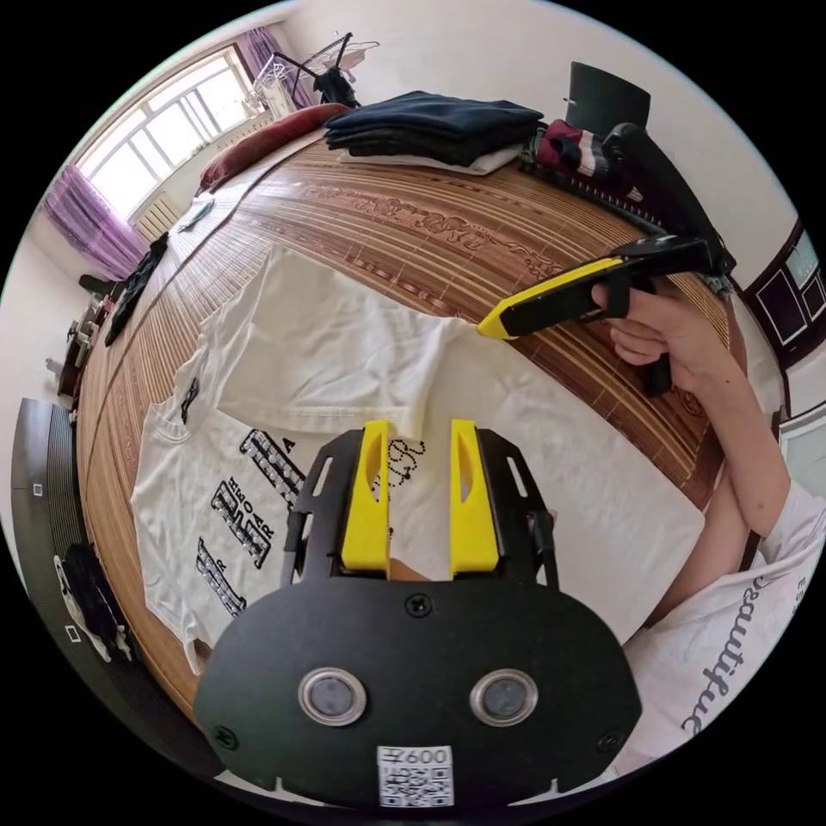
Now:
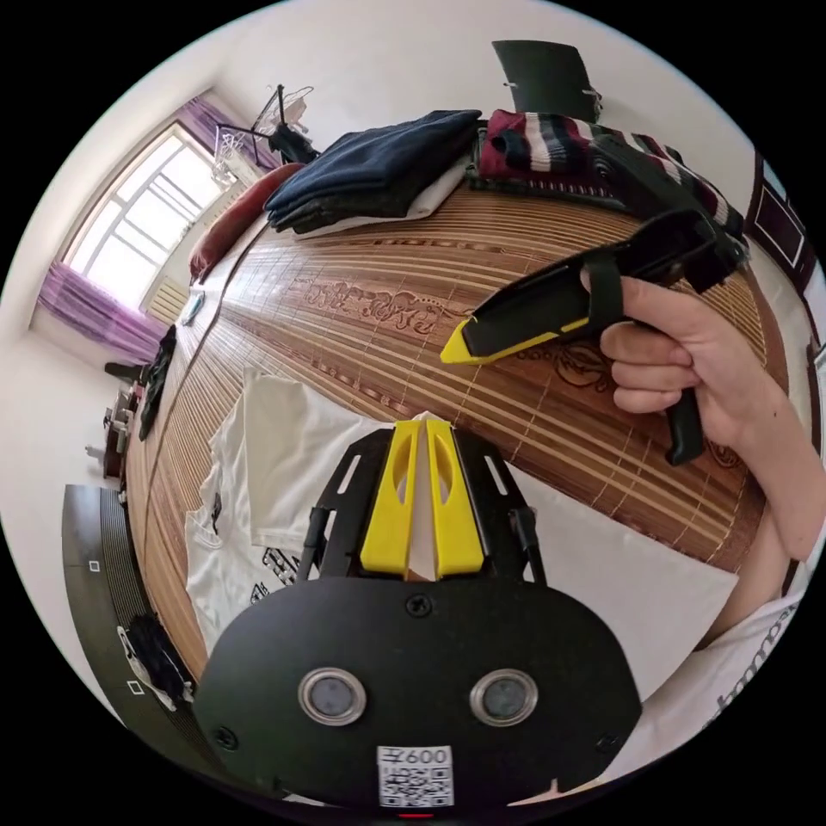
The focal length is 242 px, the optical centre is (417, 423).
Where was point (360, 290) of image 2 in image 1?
[413, 207]
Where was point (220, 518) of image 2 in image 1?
[195, 403]
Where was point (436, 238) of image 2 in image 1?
[489, 191]
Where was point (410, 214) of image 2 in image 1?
[470, 168]
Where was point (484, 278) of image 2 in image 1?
[527, 226]
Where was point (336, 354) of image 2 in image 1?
[380, 251]
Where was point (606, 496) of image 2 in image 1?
[602, 400]
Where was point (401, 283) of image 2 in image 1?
[455, 210]
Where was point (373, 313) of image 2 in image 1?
[426, 226]
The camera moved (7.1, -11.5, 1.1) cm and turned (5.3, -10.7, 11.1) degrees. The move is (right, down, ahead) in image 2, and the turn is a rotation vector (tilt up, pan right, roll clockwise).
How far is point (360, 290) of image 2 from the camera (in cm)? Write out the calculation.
Match in image 1: (413, 207)
Lens distortion: too large to triangulate
Depth by eye ~ 31.1 cm
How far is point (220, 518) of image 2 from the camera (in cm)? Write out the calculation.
Match in image 1: (195, 403)
Lens distortion: too large to triangulate
Depth by eye ~ 33.8 cm
